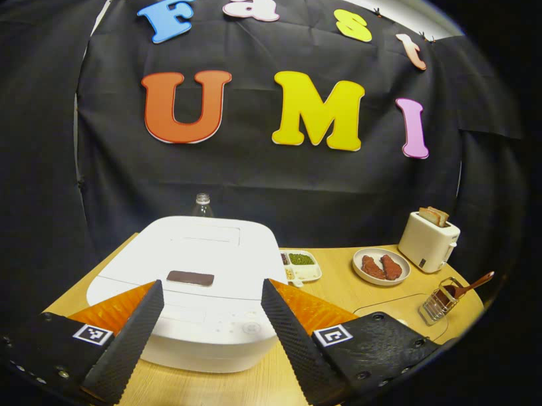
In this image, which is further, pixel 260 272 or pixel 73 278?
pixel 73 278

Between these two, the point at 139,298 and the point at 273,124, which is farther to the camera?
the point at 273,124

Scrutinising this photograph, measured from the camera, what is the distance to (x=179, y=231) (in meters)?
0.307

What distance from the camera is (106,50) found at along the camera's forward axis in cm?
43.3

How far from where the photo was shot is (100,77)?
47.0cm

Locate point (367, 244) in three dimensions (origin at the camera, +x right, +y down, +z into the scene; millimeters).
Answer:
(440, 208, 869)

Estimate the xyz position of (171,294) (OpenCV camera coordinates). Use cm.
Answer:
(-8.9, 10.2, 16.9)

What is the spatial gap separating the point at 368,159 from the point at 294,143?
0.309 metres

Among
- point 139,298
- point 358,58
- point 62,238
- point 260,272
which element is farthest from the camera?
point 358,58

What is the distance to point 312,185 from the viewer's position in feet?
2.460

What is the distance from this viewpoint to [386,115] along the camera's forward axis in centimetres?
71.4

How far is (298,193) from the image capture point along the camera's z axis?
0.749 metres

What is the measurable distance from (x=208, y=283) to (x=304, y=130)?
649 millimetres

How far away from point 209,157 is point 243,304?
596mm

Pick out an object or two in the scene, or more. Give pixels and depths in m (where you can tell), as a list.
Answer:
- rice cooker [196, 282]: 0.194 m
- counter [349, 296]: 0.441 m
- divided dish [303, 264]: 0.559 m
- clear bottle [200, 204]
- toaster [427, 240]
- chopstick holder [437, 305]

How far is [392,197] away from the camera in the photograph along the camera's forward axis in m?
0.821

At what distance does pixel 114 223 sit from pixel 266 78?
0.848 m

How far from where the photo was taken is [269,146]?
0.692 m
